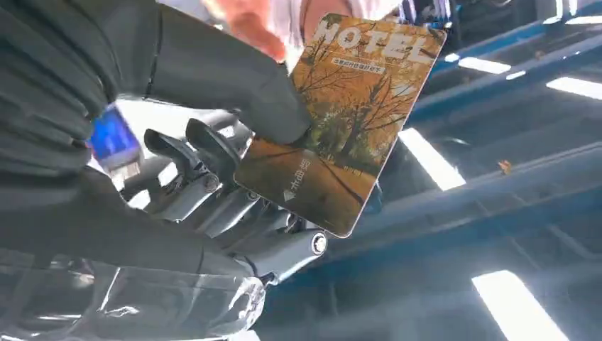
Question: Say the depth of point column 402, row 220. A rough figure will do. Answer in a sentence.
Answer: Seen from the camera, point column 402, row 220 lies at a depth of 2.4 metres.

